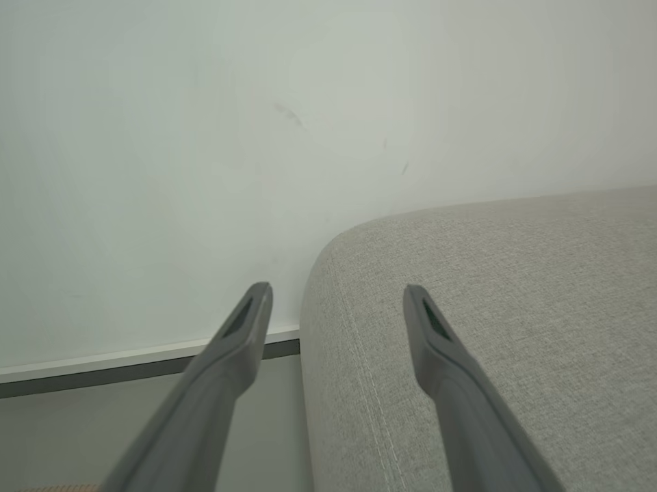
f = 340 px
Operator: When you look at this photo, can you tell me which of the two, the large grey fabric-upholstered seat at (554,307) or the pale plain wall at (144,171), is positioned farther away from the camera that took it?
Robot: The pale plain wall
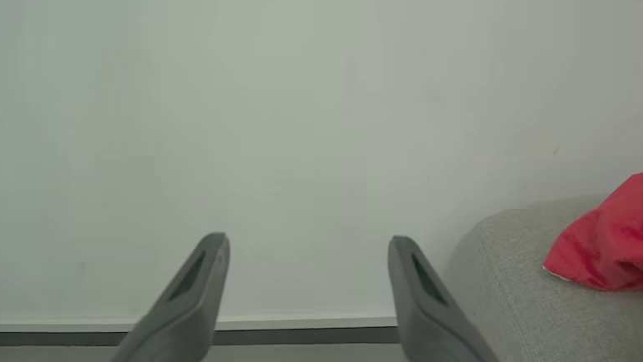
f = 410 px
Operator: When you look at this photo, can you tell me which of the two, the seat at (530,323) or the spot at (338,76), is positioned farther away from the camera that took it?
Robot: The spot at (338,76)
